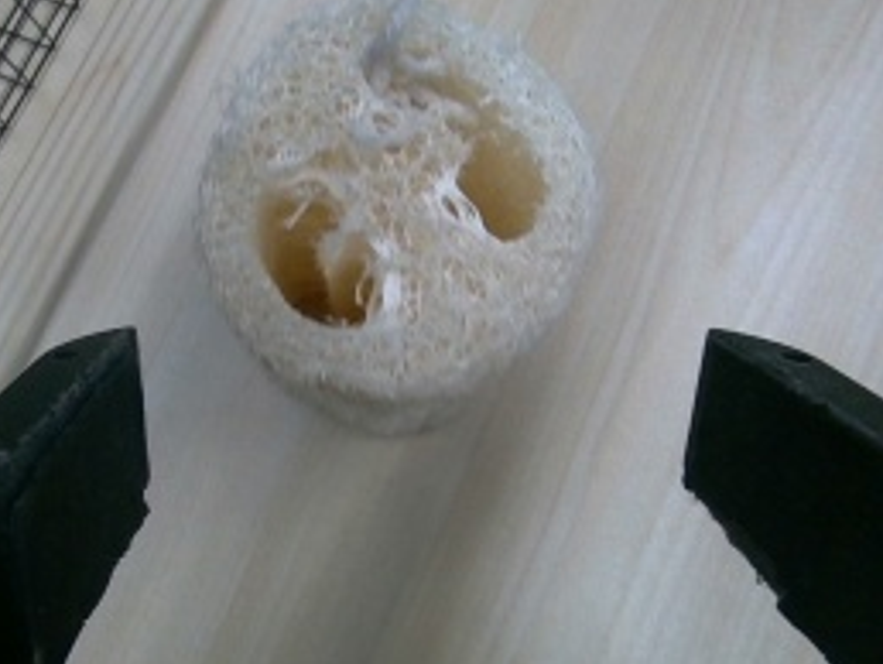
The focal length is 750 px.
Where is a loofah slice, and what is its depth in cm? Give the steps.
Position in the image: (398, 207)
Edges: (285, 377), (497, 41)
Size in the image = √((497 - 285)² + (377 - 41)²) = 397 px
Actual size ≈ 6.0 cm
Distance = focal length · actual size / size in the image = 750 · 6.0 / 397 = 11.3 cm
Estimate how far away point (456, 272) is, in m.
0.112
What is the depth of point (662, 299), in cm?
18.3
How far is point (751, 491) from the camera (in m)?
0.086
